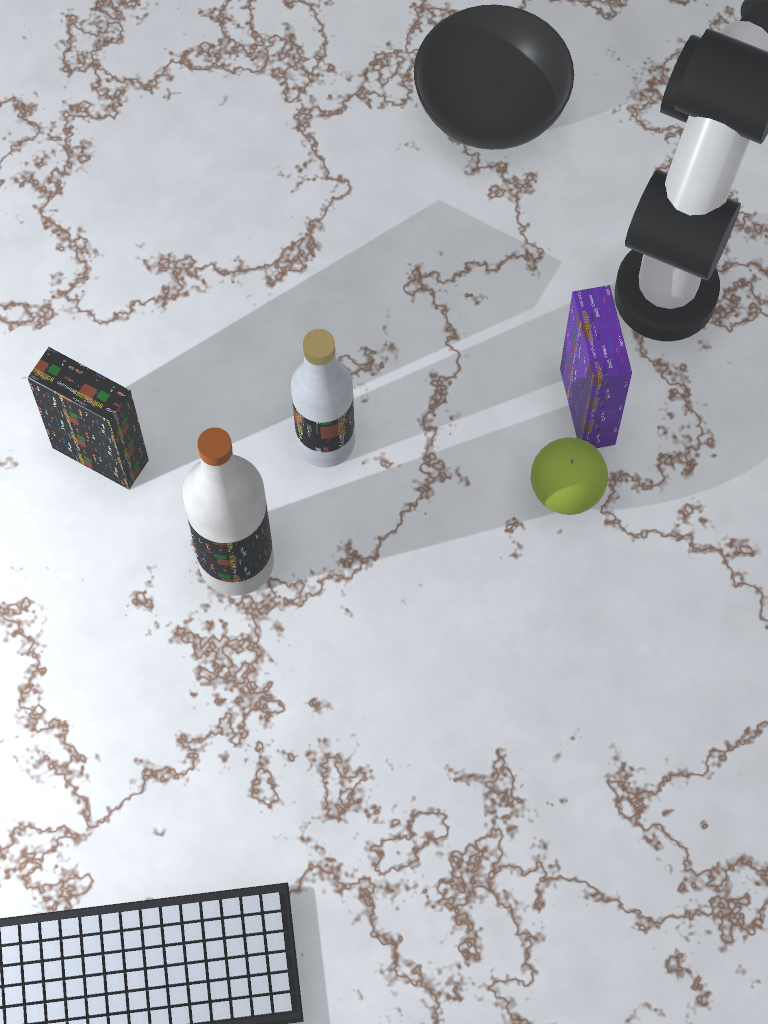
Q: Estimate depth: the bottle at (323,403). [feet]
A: Approximately 7.2ft
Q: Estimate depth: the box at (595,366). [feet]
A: Approximately 7.1ft
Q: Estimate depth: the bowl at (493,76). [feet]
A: Approximately 8.2ft
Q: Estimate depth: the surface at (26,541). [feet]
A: Approximately 7.6ft
